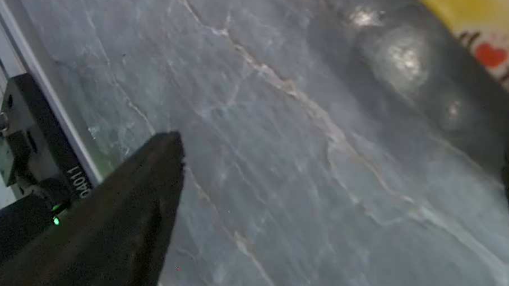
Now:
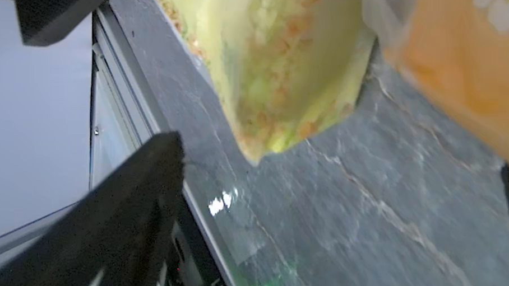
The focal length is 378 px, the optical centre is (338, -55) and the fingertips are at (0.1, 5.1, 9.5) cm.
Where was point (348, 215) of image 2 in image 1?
[229, 81]
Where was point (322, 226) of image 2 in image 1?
[200, 95]
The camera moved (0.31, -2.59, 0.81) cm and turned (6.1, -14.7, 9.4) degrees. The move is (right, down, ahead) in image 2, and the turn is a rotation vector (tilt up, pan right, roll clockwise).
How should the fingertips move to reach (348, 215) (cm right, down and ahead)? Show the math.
In image 1: (229, 81)
Lens distortion: small, but non-square pixels can throw off triangulation
Depth by eye ≈ 14.5 cm
Right of the camera ≈ 0.4 cm
Down from the camera ≈ 9.7 cm
Offset = (right, down, depth) - fingertips = (0.4, 9.7, 14.5) - (0.1, 5.1, 9.5) = (0.3, 4.6, 5.0) cm
Would closing now pinch that exact spot? no
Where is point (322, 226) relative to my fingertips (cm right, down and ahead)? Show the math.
In image 1: (200, 95)
Lens distortion: small, but non-square pixels can throw off triangulation
Depth by eye ≈ 15.7 cm
Right of the camera ≈ -0.7 cm
Down from the camera ≈ 10.9 cm
Offset = (right, down, depth) - fingertips = (-0.7, 10.9, 15.7) - (0.1, 5.1, 9.5) = (-0.8, 5.8, 6.2) cm
Would closing now pinch that exact spot? no
